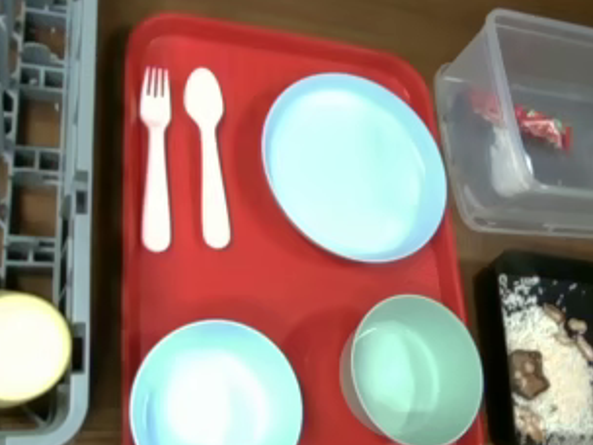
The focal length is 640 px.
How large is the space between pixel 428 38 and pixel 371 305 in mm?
315

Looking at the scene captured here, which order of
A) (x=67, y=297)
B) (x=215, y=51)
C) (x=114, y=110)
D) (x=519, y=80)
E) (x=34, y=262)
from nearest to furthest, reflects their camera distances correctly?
(x=67, y=297) → (x=34, y=262) → (x=114, y=110) → (x=215, y=51) → (x=519, y=80)

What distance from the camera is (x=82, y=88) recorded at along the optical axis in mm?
403

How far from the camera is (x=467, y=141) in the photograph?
2.007 feet

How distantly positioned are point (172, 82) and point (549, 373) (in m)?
0.429

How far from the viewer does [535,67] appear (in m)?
0.664

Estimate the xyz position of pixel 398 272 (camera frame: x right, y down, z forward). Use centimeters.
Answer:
(9.1, 4.5, 56.5)

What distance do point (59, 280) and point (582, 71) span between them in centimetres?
56.7

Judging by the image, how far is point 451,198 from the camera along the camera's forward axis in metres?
0.621

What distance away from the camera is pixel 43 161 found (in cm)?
47.4

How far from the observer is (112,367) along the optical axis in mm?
444

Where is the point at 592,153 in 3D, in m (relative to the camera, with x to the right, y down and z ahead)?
(0.330, -0.077, 0.714)

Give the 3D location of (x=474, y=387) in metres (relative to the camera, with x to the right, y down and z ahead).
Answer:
(0.144, 0.133, 0.508)

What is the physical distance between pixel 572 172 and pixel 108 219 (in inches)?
19.38

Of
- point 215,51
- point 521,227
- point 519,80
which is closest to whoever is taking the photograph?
point 215,51

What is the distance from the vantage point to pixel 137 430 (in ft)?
1.312

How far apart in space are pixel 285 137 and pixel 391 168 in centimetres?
10.7

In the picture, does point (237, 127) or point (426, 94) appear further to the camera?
point (426, 94)

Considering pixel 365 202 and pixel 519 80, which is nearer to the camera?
pixel 365 202

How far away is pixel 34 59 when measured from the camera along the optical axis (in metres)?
0.498

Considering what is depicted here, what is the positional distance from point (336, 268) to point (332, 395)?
0.351 ft

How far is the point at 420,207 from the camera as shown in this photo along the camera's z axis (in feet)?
1.937

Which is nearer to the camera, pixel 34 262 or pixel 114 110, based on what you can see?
pixel 34 262
